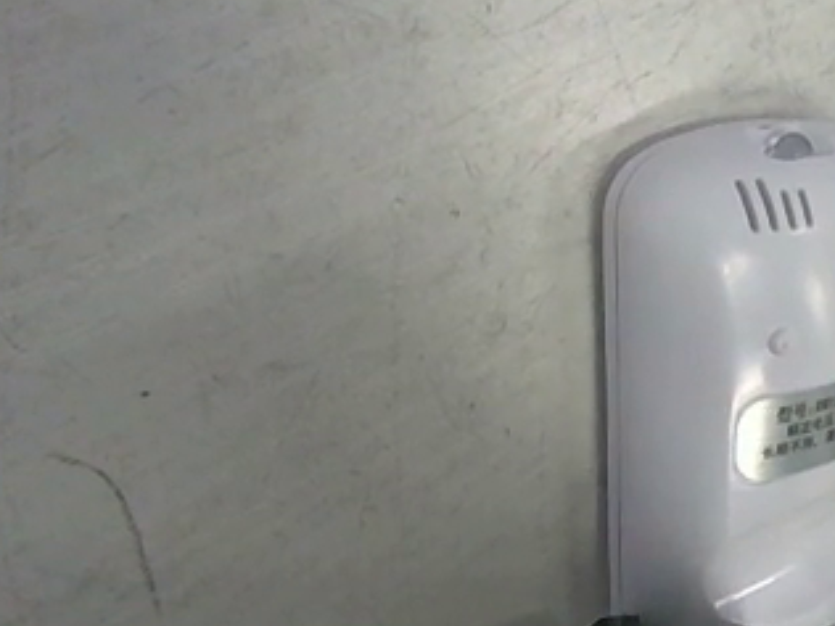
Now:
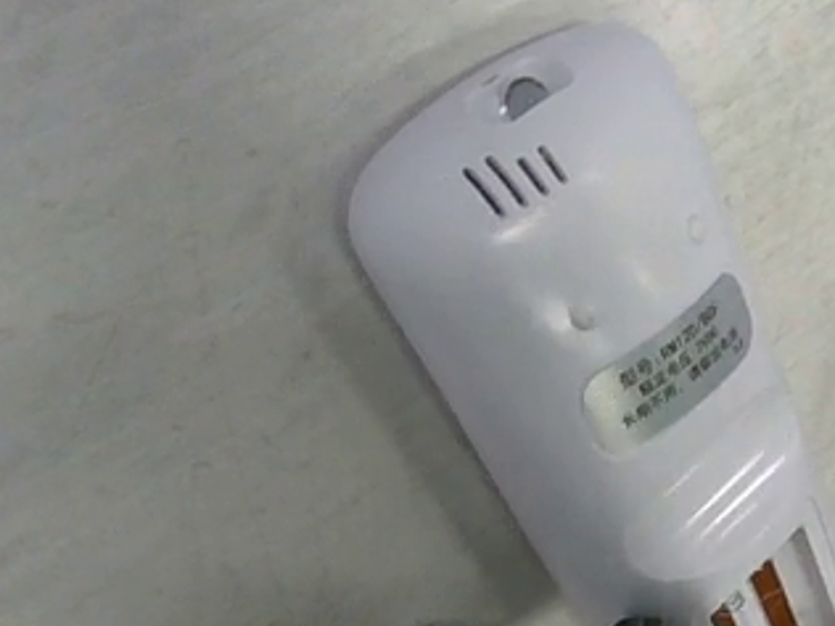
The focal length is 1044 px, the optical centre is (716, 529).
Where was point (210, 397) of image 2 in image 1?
[385, 445]
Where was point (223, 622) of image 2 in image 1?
out of view
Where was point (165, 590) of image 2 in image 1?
out of view
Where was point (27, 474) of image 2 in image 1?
[218, 518]
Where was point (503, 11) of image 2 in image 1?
[675, 90]
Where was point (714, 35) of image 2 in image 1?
out of view
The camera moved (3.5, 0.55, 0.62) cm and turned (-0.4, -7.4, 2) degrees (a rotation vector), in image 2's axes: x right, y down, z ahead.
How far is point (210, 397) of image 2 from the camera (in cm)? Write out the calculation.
Match in image 1: (385, 445)
Lens distortion: small
Without the rotation = (385, 445) rotated by (0.4, 7.4, -2) degrees = (525, 449)
Shift in x = 525 - 210 = 315 px
Pixels from centre = 525 - 716 = -191 px
Depth = (focal length × move right - pixels from centre × move ahead) / shift = (1044 × 3.5 - (-191) × 0.62) / 315 = (3654 - (-118.42)) / 315 = 3772.42 / 315 = 12.0 cm
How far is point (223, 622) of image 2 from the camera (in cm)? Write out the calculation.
Match in image 1: out of view, so can't triangulate
Depth ≈ 12.9 cm
